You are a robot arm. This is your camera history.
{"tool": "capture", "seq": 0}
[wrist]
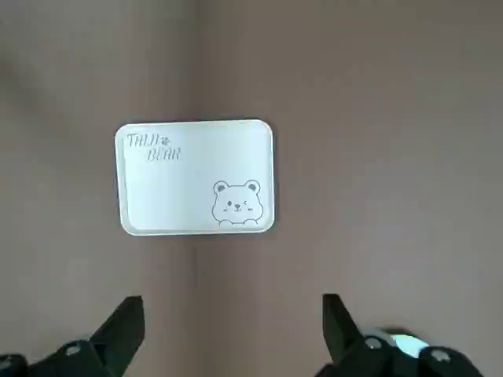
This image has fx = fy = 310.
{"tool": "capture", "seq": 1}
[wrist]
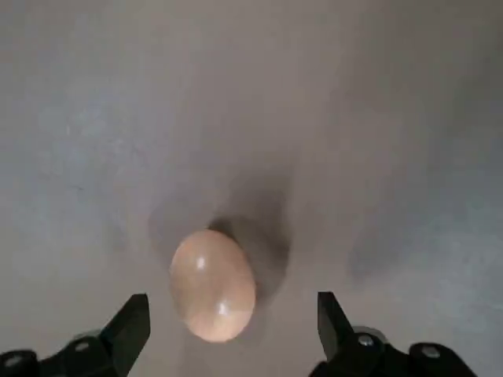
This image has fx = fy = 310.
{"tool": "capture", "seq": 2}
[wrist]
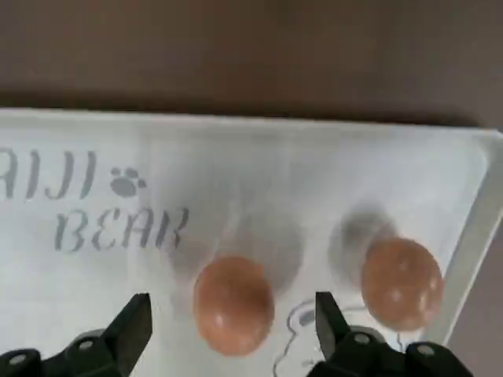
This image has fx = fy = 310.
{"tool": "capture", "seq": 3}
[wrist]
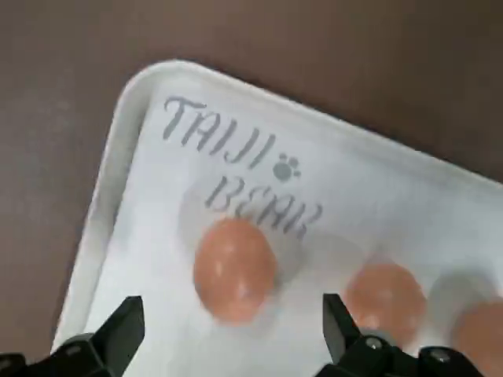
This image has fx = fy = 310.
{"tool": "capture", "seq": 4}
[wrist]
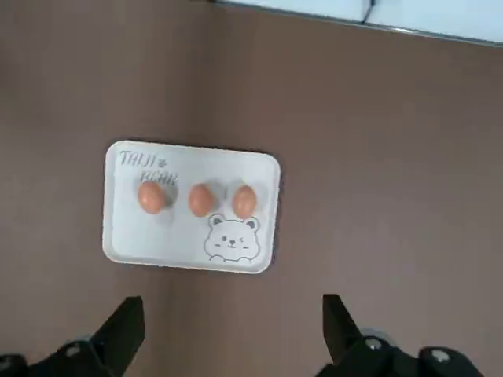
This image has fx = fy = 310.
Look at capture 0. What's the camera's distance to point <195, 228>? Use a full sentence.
Along the camera's viewing axis, point <195, 228> is 615 mm out.
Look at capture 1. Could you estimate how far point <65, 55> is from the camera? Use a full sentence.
Relative to the camera, point <65, 55> sits at a depth of 157 mm.
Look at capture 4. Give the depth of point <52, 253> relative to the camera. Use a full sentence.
The distance between the lens and point <52, 253> is 562 mm.
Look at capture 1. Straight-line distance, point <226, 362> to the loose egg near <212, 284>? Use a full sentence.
The loose egg near <212, 284> lies at a distance from point <226, 362> of about 83 mm.
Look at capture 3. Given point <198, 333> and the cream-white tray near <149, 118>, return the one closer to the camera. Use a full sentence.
Checking point <198, 333> against the cream-white tray near <149, 118>, the one with less depth is the cream-white tray near <149, 118>.
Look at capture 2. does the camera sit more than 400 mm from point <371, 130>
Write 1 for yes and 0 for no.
0
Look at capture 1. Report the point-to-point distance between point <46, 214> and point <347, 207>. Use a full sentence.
In the real scene, point <46, 214> and point <347, 207> are separated by 176 mm, point to point.
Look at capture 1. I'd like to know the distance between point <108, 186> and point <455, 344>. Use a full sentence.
The estimated distance from point <455, 344> to point <108, 186> is 222 mm.
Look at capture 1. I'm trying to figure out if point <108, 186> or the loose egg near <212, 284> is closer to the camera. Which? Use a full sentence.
Depth-wise, of point <108, 186> and the loose egg near <212, 284>, the nearer is the loose egg near <212, 284>.
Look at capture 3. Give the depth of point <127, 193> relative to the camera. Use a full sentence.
Along the camera's viewing axis, point <127, 193> is 177 mm out.
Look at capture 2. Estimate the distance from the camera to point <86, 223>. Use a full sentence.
Point <86, 223> sits 149 mm from the camera.
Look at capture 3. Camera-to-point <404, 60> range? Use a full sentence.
Looking through the camera, point <404, 60> is about 168 mm away.
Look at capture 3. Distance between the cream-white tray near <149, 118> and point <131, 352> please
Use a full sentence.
The cream-white tray near <149, 118> and point <131, 352> are 116 mm apart.
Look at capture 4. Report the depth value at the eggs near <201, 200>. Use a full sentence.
The eggs near <201, 200> appear at a camera distance of 524 mm.
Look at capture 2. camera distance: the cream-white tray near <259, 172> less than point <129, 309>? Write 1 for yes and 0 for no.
0
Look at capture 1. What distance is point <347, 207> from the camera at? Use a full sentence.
Point <347, 207> is at a depth of 163 mm.
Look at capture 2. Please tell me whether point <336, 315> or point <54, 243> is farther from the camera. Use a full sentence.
Of point <336, 315> and point <54, 243>, the more remote from the camera is point <54, 243>.
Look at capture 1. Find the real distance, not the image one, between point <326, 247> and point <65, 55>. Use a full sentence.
distance from point <326, 247> to point <65, 55> is roughly 173 mm
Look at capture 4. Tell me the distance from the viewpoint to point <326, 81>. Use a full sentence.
Point <326, 81> lies at roughly 542 mm from the camera.
